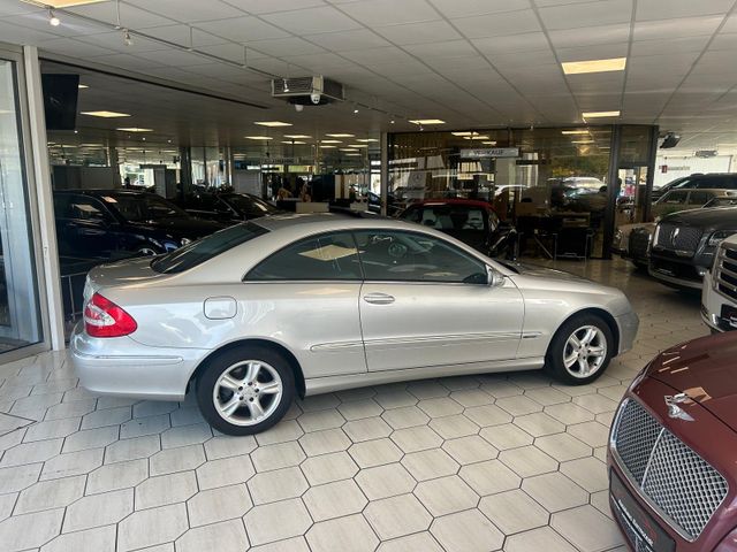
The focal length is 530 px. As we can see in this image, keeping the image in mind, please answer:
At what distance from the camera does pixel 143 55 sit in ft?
17.6

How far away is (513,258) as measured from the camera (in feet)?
29.6

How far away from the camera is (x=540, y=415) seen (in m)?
3.61

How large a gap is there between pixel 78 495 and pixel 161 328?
0.92m

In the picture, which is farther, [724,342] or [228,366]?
[228,366]

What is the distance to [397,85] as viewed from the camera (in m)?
6.84

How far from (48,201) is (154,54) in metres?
1.79

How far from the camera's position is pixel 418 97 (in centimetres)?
780

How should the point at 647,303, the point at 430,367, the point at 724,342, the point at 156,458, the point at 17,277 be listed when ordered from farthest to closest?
the point at 647,303 > the point at 17,277 > the point at 430,367 > the point at 156,458 > the point at 724,342

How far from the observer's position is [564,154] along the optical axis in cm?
1205

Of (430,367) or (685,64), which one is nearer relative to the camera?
(430,367)

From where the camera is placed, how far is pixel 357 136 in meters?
15.4

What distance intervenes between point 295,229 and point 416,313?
0.96 meters

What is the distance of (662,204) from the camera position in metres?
12.8

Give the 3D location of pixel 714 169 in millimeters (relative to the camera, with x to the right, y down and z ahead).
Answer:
(18803, -5788, 28656)

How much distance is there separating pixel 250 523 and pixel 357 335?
1267 millimetres

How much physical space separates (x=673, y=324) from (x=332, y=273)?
4535mm

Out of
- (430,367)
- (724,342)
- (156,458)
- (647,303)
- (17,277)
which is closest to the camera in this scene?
(724,342)

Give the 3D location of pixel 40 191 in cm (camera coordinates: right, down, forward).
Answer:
(-302, -78, 486)

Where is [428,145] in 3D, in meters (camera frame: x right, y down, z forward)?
(1.57, -3.39, 13.66)

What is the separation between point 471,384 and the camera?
4.14 m

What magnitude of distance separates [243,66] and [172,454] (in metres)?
4.20

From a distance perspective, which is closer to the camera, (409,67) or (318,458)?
(318,458)
